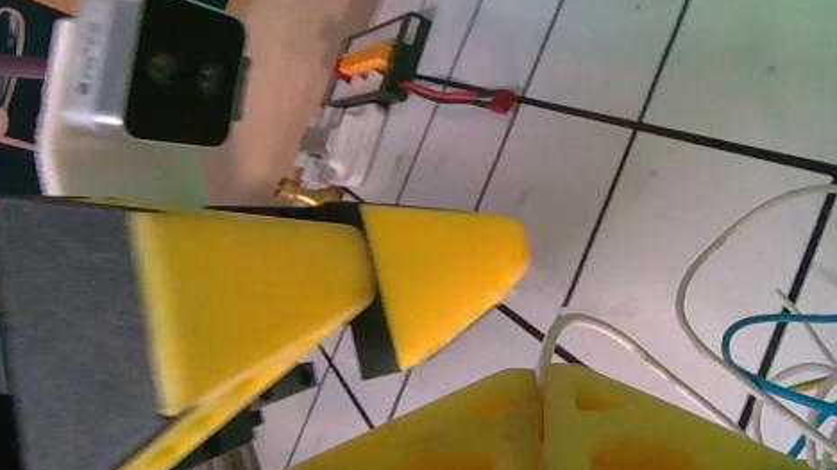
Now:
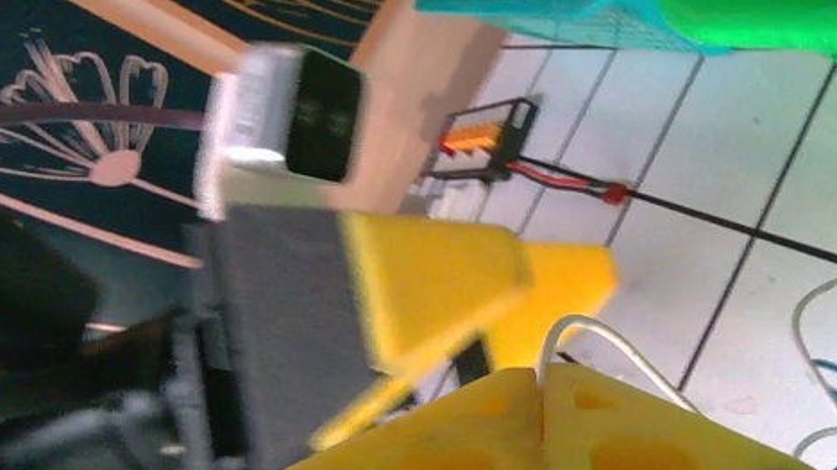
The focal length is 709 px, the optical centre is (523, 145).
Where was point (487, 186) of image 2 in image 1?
[385, 109]
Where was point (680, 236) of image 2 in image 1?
[566, 139]
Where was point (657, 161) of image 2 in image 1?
[543, 62]
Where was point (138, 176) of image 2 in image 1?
[7, 134]
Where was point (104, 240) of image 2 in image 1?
out of view
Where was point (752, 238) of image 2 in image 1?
[634, 132]
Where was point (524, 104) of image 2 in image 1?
[415, 18]
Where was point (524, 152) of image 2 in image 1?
[419, 70]
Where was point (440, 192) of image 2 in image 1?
[339, 120]
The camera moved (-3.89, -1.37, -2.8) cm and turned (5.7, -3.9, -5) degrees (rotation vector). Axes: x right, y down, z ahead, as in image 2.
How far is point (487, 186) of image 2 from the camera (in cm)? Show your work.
Same point in image 1: (385, 109)
Lens distortion: small
Corrected for the turn = (385, 109) rotated by (-5.7, 3.9, 5) degrees = (435, 170)
Shift in x = 435 - 487 = -52 px
Pixels from centre = 435 - 523 = -88 px
Depth = (focal length * move right - pixels from centre * move ahead) / shift = (709 * (-3.89) - (-88) * (-2.8)) / (-52) = (-2758.01 - 246.4) / (-52) = -3004.41 / (-52) = 57.8 cm
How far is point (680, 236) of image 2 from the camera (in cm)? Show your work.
Same point in image 1: (566, 139)
Lens distortion: small
Corrected for the turn = (566, 139) rotated by (-5.7, 3.9, 5) degrees = (612, 216)
Shift in x = 612 - 680 = -68 px
Pixels from centre = 612 - 523 = 89 px
Depth = (focal length * move right - pixels from centre * move ahead) / shift = (709 * (-3.89) - 89 * (-2.8)) / (-68) = (-2758.01 - (-249.2)) / (-68) = -2508.81 / (-68) = 36.9 cm
